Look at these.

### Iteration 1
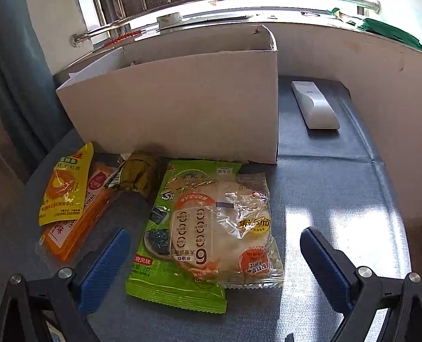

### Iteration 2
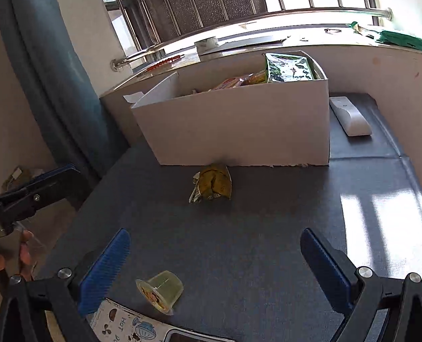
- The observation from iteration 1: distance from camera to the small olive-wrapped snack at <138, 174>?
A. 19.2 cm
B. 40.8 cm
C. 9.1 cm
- A. 19.2 cm
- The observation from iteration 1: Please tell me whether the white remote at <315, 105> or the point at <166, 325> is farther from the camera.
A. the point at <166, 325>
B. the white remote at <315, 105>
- B. the white remote at <315, 105>
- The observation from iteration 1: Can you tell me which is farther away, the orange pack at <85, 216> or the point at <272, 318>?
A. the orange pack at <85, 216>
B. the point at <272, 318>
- A. the orange pack at <85, 216>
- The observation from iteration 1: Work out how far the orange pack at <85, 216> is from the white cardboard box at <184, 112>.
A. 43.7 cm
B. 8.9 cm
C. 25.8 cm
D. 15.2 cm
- D. 15.2 cm
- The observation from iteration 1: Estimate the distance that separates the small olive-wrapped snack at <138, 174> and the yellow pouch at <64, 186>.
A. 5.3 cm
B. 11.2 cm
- B. 11.2 cm
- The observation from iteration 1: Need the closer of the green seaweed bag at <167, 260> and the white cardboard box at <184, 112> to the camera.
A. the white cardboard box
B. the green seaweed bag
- B. the green seaweed bag
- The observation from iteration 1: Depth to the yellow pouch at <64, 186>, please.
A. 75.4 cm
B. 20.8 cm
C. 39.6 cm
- B. 20.8 cm
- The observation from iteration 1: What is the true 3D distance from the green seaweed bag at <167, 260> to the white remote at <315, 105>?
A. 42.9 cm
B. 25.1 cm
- B. 25.1 cm
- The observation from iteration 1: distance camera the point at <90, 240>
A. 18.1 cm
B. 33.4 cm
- A. 18.1 cm
